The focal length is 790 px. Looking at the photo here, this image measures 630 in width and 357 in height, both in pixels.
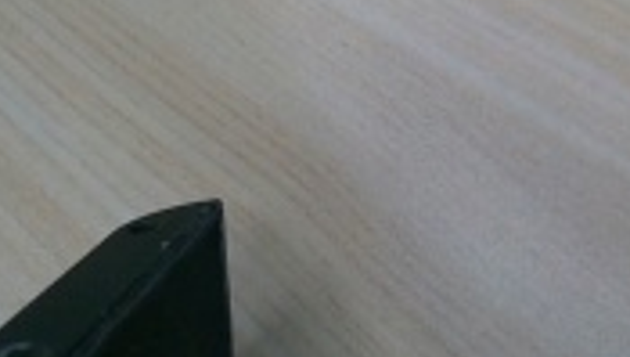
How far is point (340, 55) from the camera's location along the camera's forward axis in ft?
0.43

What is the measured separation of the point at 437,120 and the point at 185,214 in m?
0.05

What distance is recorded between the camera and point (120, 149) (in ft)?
0.42

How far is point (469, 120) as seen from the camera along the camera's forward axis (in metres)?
0.12

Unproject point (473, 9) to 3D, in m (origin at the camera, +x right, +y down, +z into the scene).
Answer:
(0.027, -0.029, 0.132)

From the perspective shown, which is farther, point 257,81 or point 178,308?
point 257,81

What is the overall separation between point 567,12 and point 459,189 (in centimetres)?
3.8

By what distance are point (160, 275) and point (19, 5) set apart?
0.09 meters

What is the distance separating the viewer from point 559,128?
118 mm

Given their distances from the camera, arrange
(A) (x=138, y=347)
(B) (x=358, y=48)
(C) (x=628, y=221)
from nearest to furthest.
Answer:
(A) (x=138, y=347)
(C) (x=628, y=221)
(B) (x=358, y=48)

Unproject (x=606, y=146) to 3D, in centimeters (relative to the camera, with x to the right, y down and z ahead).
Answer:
(4.5, -0.5, 11.5)

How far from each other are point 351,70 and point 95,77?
42 millimetres

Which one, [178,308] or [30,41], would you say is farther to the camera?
[30,41]

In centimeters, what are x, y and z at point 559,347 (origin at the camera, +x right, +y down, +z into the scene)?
(3.3, 2.3, 10.2)

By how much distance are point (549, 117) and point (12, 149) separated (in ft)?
0.28

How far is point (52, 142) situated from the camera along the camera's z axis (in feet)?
0.43

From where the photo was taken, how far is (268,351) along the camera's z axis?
0.359 feet

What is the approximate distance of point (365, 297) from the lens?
0.363ft

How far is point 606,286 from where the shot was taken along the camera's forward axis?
0.10 metres

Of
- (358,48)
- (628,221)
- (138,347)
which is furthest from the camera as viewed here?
(358,48)

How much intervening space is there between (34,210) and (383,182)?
0.173 ft

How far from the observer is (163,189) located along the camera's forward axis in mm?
125

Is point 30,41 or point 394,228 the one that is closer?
point 394,228
